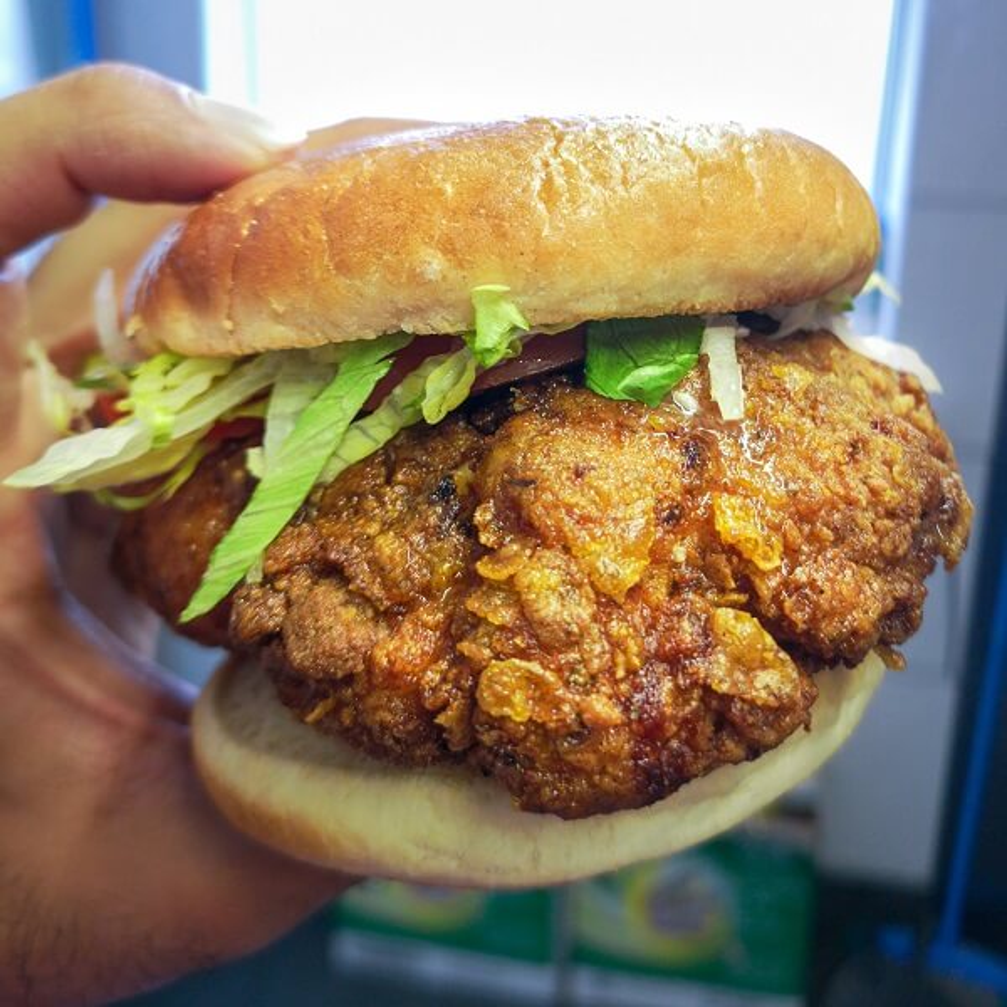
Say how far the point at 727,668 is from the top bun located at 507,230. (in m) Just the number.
0.069

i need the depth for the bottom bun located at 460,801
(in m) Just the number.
0.217

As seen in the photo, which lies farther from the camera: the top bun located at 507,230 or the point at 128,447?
point at 128,447

